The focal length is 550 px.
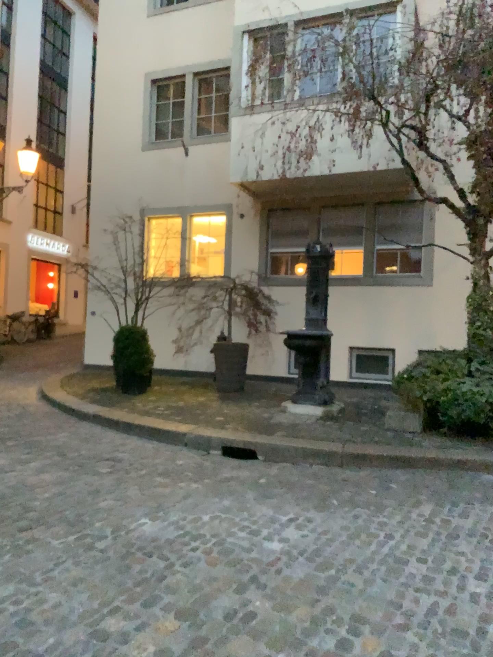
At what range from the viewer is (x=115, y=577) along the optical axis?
8.79 ft

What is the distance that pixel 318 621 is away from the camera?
2361 millimetres

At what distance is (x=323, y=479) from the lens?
14.7ft

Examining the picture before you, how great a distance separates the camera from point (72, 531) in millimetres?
3211

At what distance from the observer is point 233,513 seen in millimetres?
3594

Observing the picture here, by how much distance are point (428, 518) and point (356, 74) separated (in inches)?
138

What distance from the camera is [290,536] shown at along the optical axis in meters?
3.25

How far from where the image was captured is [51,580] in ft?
8.63

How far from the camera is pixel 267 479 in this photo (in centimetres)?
443

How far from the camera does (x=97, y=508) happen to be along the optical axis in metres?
3.59

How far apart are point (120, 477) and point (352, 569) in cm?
208

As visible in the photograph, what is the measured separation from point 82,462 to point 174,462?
0.78 m

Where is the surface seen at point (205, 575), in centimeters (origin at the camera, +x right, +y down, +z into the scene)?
(-20, 126, 274)

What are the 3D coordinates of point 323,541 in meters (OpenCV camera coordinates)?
(0.45, 1.28, 3.18)

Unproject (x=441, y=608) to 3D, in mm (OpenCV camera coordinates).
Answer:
(889, 1301, 2490)
